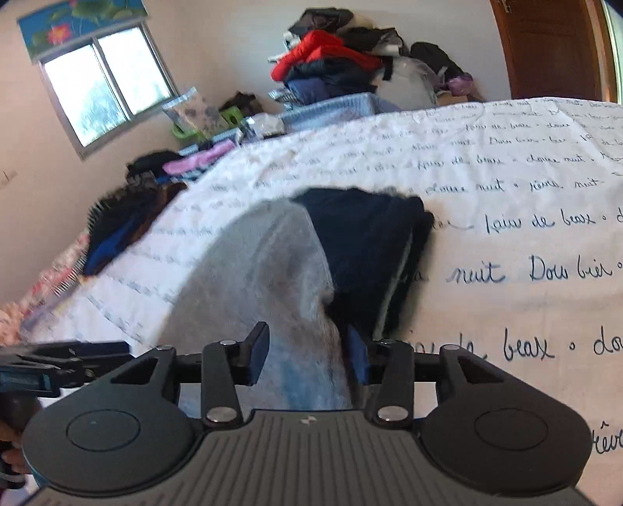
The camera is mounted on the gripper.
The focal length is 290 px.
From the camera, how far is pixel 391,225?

Estimated at 21.8 cm.

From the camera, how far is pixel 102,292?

Estimated at 44.4 cm.

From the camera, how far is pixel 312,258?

Estimated at 22.4 cm.

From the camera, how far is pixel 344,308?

Estimated at 16.8 cm.

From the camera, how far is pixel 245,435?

Estimated at 5.0 cm.

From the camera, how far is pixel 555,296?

Estimated at 15.3 cm.

